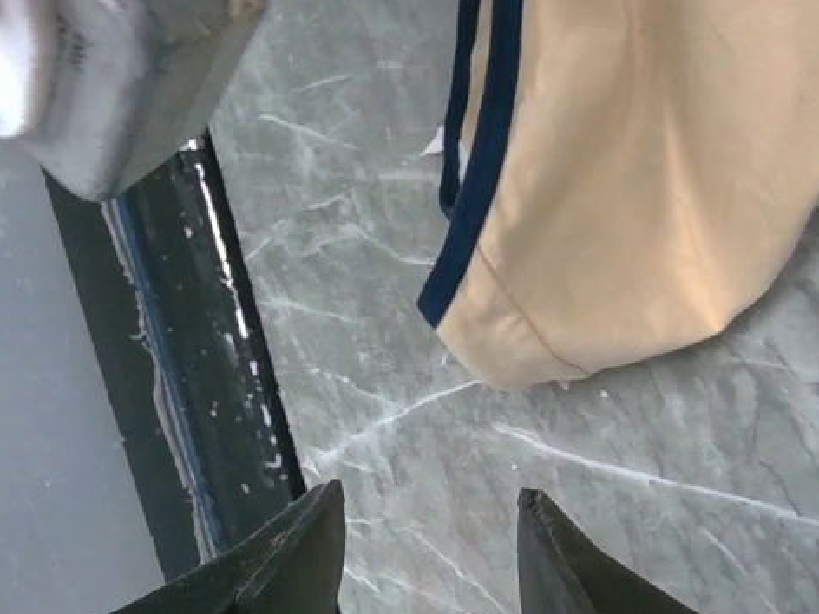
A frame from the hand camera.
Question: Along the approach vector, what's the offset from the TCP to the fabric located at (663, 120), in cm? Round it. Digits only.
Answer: 10

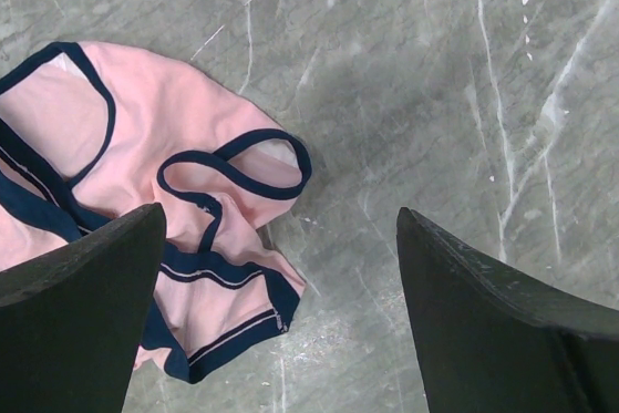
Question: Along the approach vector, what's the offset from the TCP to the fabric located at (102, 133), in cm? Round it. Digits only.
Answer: 9

